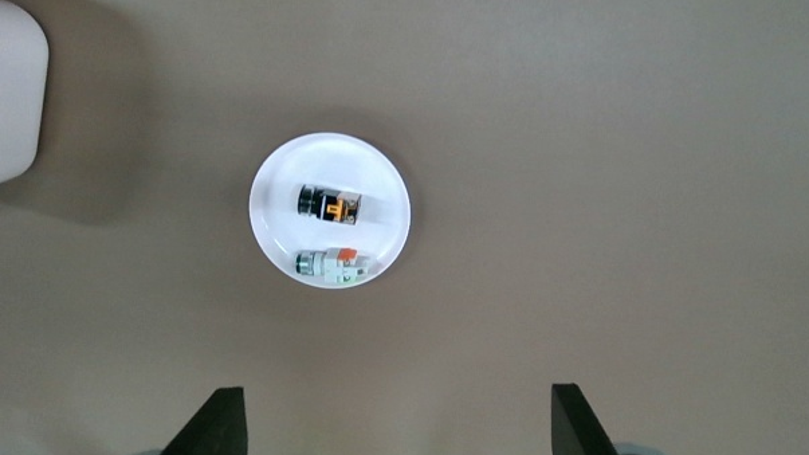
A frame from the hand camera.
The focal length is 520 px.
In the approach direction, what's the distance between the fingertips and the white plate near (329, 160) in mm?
approx. 431 millimetres
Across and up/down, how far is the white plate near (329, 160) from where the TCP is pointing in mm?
left by 101 millimetres and up by 62 millimetres
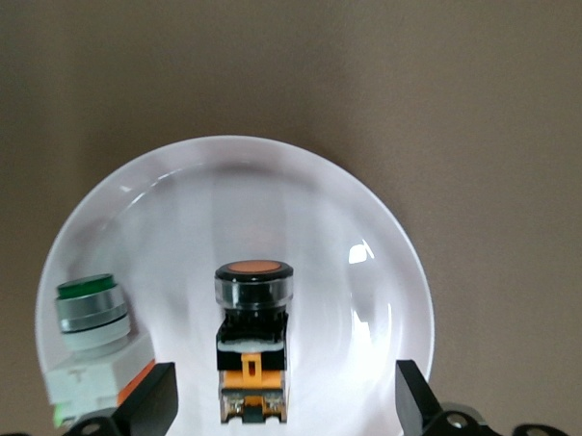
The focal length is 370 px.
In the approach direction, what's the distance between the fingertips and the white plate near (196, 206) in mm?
approx. 16 millimetres
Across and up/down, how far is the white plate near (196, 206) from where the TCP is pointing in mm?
left by 42 millimetres and up by 70 millimetres
